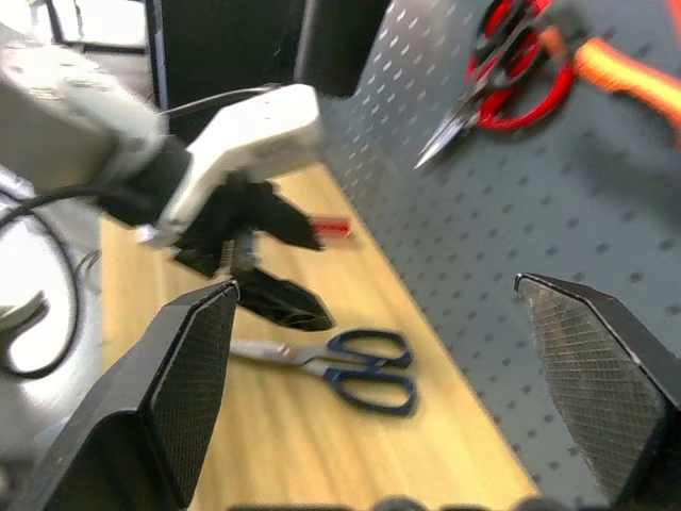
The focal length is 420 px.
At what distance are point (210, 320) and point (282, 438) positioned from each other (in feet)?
0.803

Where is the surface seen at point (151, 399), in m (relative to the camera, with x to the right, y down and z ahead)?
(-0.028, 0.022, 0.063)

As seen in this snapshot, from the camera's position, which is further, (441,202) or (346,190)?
(346,190)

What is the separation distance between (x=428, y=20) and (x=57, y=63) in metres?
0.291

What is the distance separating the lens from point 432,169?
1.227ft

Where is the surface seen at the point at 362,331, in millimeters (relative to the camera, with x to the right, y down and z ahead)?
(24, 67, 381)

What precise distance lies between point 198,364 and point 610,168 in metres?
0.248

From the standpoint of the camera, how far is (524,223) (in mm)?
291

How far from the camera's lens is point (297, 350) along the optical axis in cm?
35.4

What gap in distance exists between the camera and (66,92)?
0.174 metres

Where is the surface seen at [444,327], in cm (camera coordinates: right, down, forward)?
(10.0, 6.5, 38.7)

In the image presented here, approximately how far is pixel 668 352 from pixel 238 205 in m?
0.193

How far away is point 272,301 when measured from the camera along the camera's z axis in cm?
25.3

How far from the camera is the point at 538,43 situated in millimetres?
257

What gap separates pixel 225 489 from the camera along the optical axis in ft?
0.881

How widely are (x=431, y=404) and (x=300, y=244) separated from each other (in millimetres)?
179

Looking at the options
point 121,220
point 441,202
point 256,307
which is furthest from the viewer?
point 441,202

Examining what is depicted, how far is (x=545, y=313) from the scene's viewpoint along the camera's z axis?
9.4cm

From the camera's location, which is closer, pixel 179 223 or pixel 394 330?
pixel 179 223

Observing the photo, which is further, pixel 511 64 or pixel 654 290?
pixel 511 64

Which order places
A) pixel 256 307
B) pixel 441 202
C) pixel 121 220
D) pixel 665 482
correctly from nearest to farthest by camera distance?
pixel 665 482 < pixel 121 220 < pixel 256 307 < pixel 441 202

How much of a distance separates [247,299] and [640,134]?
0.766ft

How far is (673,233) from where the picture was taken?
0.210 m
